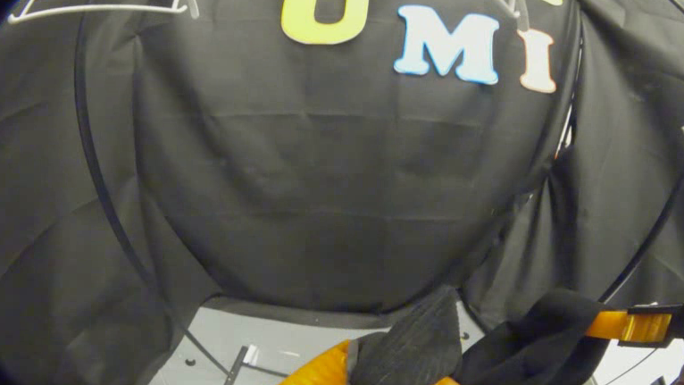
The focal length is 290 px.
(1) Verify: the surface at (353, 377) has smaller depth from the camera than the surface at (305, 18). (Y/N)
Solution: Y
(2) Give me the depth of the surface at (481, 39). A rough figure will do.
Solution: 78 centimeters
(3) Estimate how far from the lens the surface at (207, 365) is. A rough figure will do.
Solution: 87 centimeters
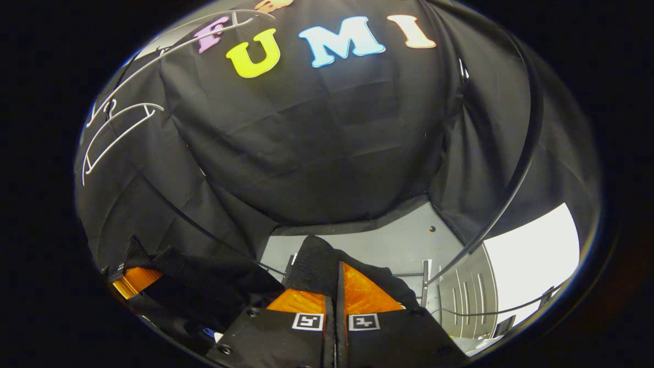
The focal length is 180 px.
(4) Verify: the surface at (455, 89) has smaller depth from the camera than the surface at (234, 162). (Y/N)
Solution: Y
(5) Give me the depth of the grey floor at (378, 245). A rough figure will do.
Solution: 86 centimeters
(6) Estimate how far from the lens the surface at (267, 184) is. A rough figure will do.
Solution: 96 centimeters
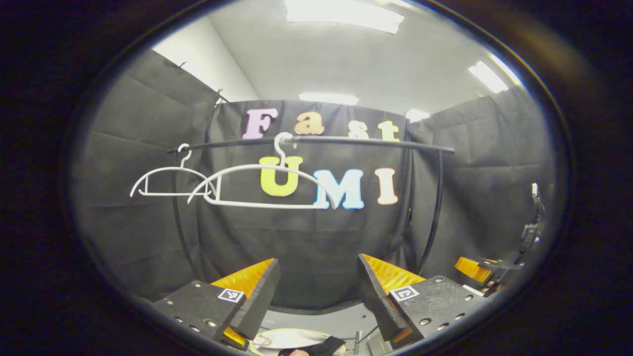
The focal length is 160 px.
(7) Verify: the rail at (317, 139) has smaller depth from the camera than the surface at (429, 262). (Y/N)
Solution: Y
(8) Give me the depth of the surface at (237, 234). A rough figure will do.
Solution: 100 centimeters
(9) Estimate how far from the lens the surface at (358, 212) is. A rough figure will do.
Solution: 108 centimeters
